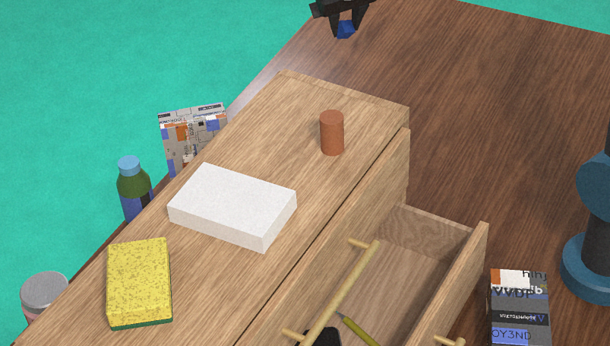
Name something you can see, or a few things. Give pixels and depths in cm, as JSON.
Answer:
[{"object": "cylinder", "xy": [332, 132], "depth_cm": 102.5}, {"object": "box", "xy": [232, 207], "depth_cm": 95.6}, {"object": "sponge", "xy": [138, 284], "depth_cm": 88.0}]

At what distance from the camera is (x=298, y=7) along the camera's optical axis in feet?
9.617

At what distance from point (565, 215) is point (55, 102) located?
5.734 feet

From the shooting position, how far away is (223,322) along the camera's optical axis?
877 mm

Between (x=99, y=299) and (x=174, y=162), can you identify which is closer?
(x=99, y=299)

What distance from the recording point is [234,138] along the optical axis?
1.082 meters

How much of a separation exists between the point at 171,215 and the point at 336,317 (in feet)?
0.961

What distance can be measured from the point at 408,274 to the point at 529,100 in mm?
448

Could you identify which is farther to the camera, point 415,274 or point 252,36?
point 252,36

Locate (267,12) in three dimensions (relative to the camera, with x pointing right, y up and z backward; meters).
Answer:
(-0.121, 0.522, -2.916)

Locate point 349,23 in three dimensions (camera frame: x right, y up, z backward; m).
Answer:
(0.069, 0.235, -1.407)

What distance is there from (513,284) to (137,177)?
20.71 inches

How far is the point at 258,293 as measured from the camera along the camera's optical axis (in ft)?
2.956

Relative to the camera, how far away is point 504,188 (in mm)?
1334

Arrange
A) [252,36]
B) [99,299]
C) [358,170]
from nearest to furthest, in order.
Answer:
[99,299], [358,170], [252,36]

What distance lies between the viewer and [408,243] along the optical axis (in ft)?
4.015

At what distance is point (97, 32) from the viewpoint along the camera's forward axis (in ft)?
9.441

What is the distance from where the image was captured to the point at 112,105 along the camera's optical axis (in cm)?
259.2
